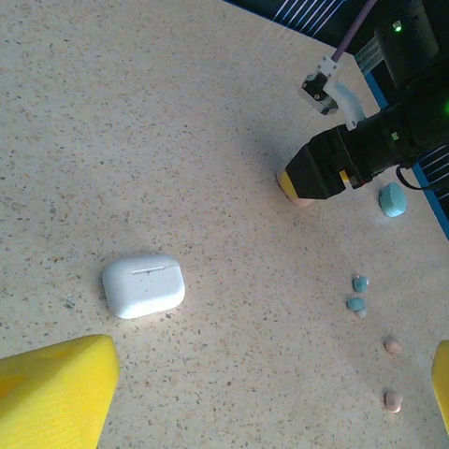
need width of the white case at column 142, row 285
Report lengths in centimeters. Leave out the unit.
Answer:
6
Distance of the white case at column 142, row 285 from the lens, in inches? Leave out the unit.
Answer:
10
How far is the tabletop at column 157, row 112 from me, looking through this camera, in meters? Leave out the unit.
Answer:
0.38
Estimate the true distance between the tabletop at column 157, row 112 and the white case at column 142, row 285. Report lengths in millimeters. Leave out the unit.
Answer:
197
